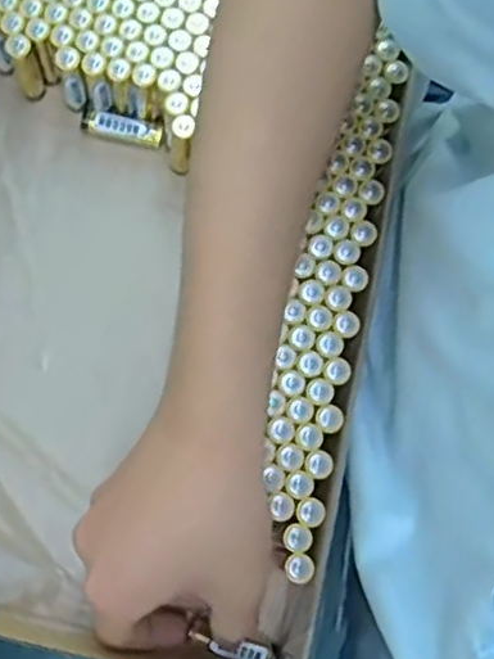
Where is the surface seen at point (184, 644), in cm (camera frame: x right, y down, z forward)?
(-3.2, 15.8, 38.1)

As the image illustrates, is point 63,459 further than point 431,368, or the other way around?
point 63,459

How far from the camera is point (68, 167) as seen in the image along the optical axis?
450mm

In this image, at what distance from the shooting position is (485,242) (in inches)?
11.78

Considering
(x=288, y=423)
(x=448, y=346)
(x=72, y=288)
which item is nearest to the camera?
(x=448, y=346)

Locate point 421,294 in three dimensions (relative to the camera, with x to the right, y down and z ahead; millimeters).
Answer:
(78, -15, 358)

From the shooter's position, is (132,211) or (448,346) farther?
(132,211)

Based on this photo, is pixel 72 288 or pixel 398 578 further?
pixel 72 288

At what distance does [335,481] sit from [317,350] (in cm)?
6.6

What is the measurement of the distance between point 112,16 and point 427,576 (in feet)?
1.08

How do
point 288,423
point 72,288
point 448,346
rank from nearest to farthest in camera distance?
1. point 448,346
2. point 288,423
3. point 72,288

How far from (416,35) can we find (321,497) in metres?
0.21

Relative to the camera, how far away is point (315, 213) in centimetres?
41.5

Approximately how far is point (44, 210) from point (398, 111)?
0.21 meters

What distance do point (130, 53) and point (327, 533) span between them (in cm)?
27.6

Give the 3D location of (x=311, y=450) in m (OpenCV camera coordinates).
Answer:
(0.032, 0.060, 0.387)

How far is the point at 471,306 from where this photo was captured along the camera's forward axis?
31.0 centimetres

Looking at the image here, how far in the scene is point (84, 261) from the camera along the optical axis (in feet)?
1.45

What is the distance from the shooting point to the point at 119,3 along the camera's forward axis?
0.43 meters

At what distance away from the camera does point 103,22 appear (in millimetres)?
422

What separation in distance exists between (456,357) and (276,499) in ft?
0.38

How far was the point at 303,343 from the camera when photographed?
0.40 metres

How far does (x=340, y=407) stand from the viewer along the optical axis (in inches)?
15.52
